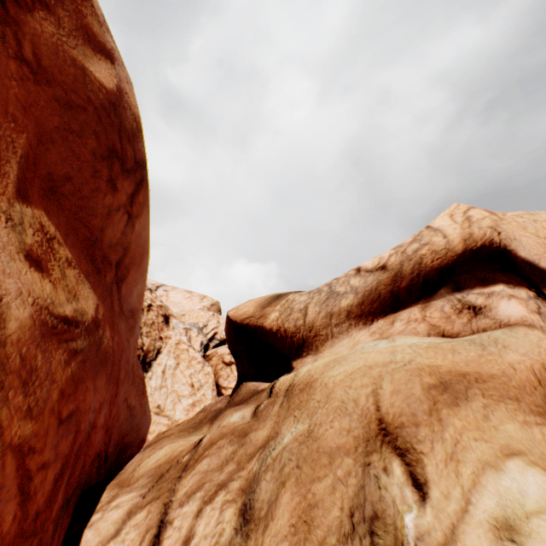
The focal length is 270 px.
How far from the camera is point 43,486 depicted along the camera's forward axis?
3025 mm

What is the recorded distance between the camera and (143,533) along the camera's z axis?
3.47 metres

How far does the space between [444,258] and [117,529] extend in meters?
6.61

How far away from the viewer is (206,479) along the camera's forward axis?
370cm

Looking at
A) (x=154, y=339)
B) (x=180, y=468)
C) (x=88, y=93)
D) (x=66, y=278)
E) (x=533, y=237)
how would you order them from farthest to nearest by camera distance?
1. (x=154, y=339)
2. (x=533, y=237)
3. (x=88, y=93)
4. (x=180, y=468)
5. (x=66, y=278)

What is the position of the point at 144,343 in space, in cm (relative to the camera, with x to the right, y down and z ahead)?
(-1305, 715, 2775)

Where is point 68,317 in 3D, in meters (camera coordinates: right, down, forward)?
(-2.71, 0.59, 3.62)

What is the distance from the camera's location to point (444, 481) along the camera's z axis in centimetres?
253

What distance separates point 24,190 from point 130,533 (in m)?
4.54

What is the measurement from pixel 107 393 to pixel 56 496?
1597 millimetres

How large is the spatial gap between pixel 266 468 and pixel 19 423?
8.62 feet

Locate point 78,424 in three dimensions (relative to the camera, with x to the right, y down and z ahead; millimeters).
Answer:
(-2649, 2067, 3727)

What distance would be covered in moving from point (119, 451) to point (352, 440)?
6.49 metres

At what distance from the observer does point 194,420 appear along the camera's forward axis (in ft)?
18.9

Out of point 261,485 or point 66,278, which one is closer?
point 261,485

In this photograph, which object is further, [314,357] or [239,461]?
[314,357]

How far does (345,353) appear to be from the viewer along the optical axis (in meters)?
4.72

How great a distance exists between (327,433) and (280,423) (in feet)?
3.78

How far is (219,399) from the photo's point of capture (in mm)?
8781

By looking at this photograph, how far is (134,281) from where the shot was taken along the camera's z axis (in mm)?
6941

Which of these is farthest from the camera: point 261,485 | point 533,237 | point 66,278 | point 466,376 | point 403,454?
point 533,237

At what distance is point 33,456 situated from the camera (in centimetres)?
282

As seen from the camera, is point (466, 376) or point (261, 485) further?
point (466, 376)
